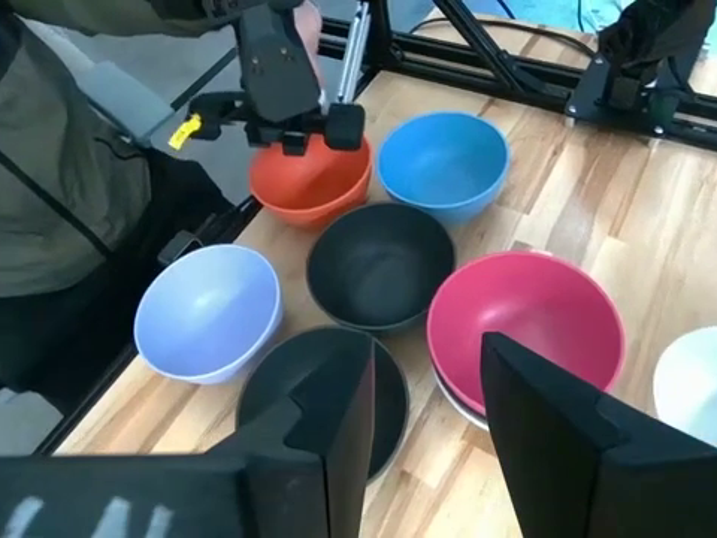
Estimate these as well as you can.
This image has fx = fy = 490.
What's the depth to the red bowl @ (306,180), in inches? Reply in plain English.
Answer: Relative to the camera, the red bowl @ (306,180) sits at a depth of 24.9 inches.
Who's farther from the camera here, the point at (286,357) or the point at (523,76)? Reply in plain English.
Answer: Between the point at (286,357) and the point at (523,76), the one lying at greater depth is the point at (523,76).
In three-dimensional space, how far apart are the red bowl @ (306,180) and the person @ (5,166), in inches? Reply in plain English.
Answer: Going straight from the red bowl @ (306,180) to the person @ (5,166) covers 16.6 inches.
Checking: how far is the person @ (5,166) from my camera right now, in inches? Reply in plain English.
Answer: The distance from the camera to the person @ (5,166) is 27.1 inches.
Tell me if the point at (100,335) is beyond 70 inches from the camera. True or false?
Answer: false
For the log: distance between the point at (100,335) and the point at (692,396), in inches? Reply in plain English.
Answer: The straight-line distance between the point at (100,335) and the point at (692,396) is 32.8 inches.
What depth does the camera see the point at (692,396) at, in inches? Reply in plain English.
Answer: The point at (692,396) has a depth from the camera of 16.1 inches.
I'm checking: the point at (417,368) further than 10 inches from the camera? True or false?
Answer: true
